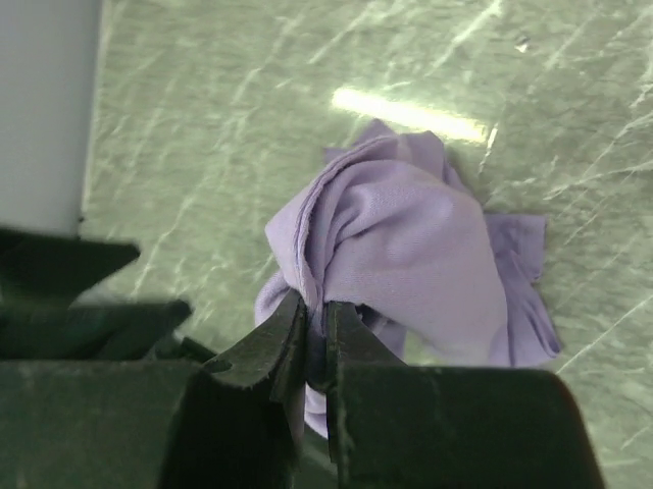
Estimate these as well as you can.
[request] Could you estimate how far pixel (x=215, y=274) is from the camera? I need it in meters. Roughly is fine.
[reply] 0.50 meters
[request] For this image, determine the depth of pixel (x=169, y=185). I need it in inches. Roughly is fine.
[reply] 20 inches
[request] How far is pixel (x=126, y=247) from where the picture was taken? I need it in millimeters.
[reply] 280 millimeters
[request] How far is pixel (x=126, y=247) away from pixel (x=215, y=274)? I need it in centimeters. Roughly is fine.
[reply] 22 centimeters
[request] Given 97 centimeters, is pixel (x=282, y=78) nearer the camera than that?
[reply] Yes
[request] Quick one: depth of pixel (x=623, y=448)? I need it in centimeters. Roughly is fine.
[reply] 34 centimeters
